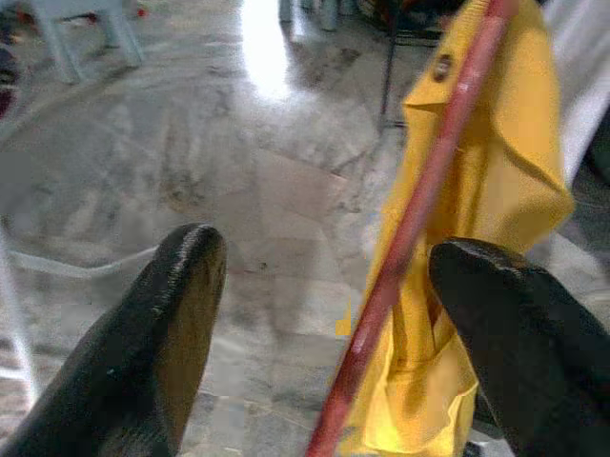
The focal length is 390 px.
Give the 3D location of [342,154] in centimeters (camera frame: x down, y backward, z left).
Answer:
(-24.2, -130.7, -11.4)

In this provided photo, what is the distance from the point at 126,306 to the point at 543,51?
0.15 meters

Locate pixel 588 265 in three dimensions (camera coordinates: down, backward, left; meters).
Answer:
(0.105, -1.046, -0.757)

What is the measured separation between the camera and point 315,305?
3.071 feet

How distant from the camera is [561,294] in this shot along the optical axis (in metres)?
0.07

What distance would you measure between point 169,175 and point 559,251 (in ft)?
3.82

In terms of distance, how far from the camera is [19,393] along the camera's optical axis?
2.555ft

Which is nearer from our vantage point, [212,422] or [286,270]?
[212,422]

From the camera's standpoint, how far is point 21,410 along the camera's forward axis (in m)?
0.76

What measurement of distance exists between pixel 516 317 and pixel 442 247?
0.03 meters

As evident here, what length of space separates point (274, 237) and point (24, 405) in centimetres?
64.3

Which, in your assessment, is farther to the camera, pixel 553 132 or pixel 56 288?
pixel 56 288

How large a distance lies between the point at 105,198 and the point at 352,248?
73.7 centimetres

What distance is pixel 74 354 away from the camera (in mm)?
59

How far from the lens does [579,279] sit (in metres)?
1.01

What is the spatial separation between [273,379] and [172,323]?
32.46 inches

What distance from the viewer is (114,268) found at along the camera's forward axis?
0.89 metres

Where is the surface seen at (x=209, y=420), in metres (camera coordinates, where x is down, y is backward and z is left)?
(0.387, -0.771, 0.198)

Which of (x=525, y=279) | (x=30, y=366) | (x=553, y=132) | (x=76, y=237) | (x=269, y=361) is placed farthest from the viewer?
(x=76, y=237)

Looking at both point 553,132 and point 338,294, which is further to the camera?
point 338,294

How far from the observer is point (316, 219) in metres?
1.11

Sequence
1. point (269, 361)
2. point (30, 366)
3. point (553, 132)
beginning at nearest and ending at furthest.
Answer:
point (553, 132)
point (30, 366)
point (269, 361)

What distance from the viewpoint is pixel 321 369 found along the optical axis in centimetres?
84.2
